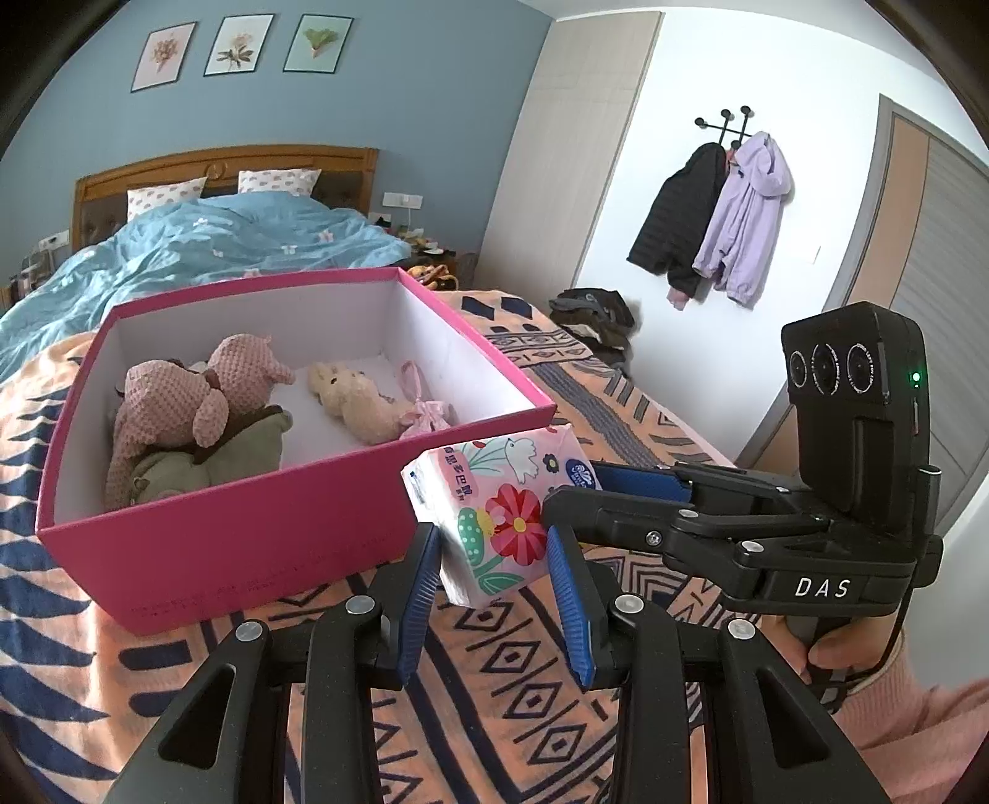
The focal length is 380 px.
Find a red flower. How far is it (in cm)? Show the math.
Pixel: (520, 534)
Edges: (506, 483), (525, 565)
Size in pixels = √((525 − 506)² + (565 − 483)²) = 84 px
Physical size ≈ 2.8 cm
Depth = focal length × physical size / size in pixels = 380 × 2.8 / 84 = 12.7 cm
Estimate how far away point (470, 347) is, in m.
0.281
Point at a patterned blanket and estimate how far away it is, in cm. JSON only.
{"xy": [492, 721], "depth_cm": 16.7}
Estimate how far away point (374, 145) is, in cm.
153.5
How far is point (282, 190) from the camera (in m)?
1.248
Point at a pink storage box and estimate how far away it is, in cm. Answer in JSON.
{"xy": [362, 325], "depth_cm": 36.1}
